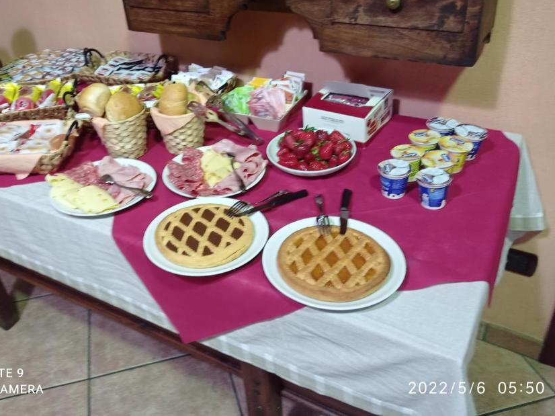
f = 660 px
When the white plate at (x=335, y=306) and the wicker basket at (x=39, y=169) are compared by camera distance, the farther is the wicker basket.
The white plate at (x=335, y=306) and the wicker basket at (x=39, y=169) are 91 centimetres apart.
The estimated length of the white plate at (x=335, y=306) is 30 centimetres.
